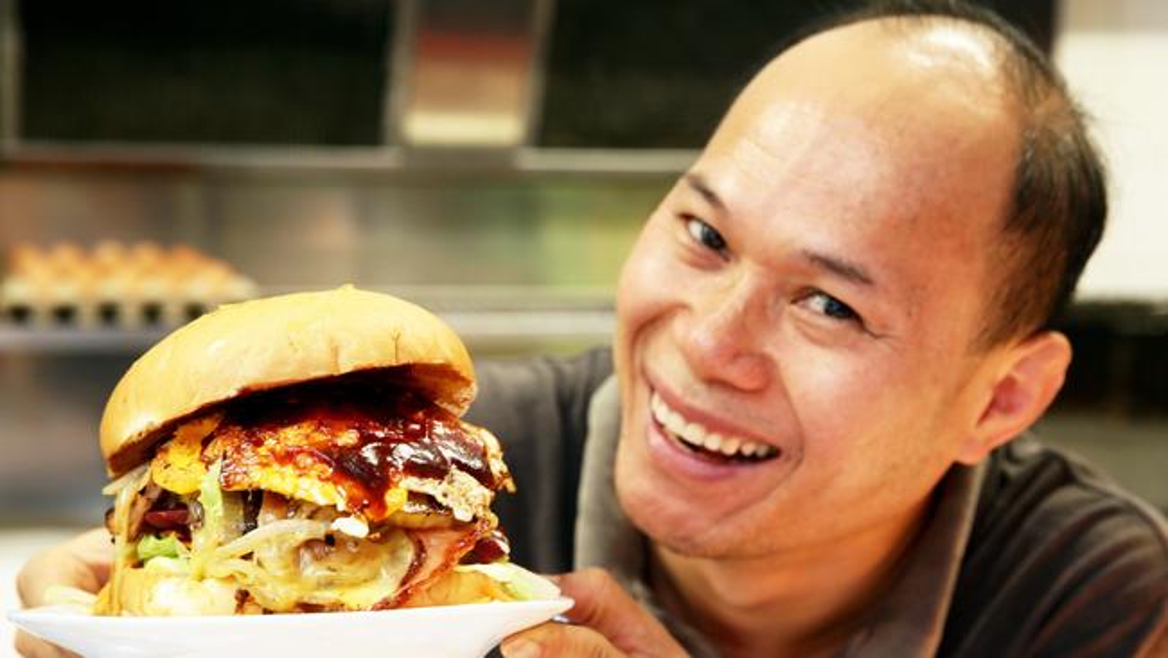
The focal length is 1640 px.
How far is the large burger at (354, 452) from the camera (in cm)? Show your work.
Edge pixels: (97, 596), (557, 593)
True span ≈ 15.5 cm
Span in the image = √((557 - 97)² + (596 - 593)²) = 460 px
Distance = focal length · true span / span in the image = 1640 · 15.5 / 460 = 55.3 cm
